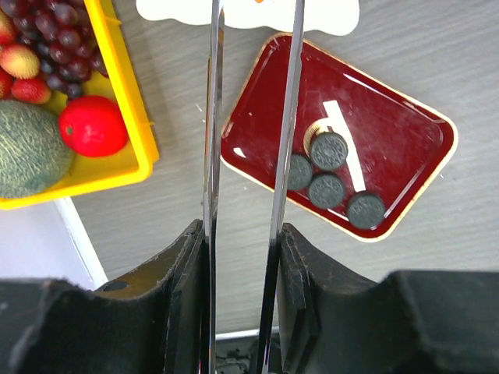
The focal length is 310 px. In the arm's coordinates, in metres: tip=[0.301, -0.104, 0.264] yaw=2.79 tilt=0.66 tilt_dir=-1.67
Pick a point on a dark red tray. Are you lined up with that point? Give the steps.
Dark red tray: at (404, 140)
Going straight down, the gripper lands at: (282, 156)
Gap right in the picture ~ 0.141 m
Gap up in the picture ~ 0.023 m
Picture right, in the arm's axes = (cos(yaw), sin(yaw)) = (cos(2.79), sin(2.79)) = (-0.939, 0.344)
Picture up, in the arm's axes = (-sin(yaw), cos(yaw)) = (-0.344, -0.939)
Move = gap right * picture right + gap up * picture up = 0.141 * (-0.939, 0.344) + 0.023 * (-0.344, -0.939) = (-0.140, 0.027) m
Target = tip + move = (0.301, -0.104) + (-0.140, 0.027) = (0.161, -0.077) m
Distance to move = sqrt((-0.140)**2 + 0.027**2) = 0.143 m
Lined up (within 0.02 m)? 0.143 >= 0.02, so no
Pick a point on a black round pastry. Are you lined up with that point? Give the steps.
Black round pastry: at (326, 188)
Going straight down, the gripper lands at: (282, 156)
Gap right in the picture ~ 0.055 m
Gap up in the picture ~ -0.036 m
Picture right, in the arm's axes = (cos(yaw), sin(yaw)) = (cos(2.79), sin(2.79)) = (-0.939, 0.344)
Picture up, in the arm's axes = (-sin(yaw), cos(yaw)) = (-0.344, -0.939)
Move = gap right * picture right + gap up * picture up = 0.055 * (-0.939, 0.344) + (-0.036) * (-0.344, -0.939) = (-0.039, 0.053) m
Target = tip + move = (0.301, -0.104) + (-0.039, 0.053) = (0.262, -0.051) m
Distance to move = sqrt((-0.039)**2 + 0.053**2) = 0.066 m
Lined up (within 0.02 m)? 0.066 >= 0.02, so no
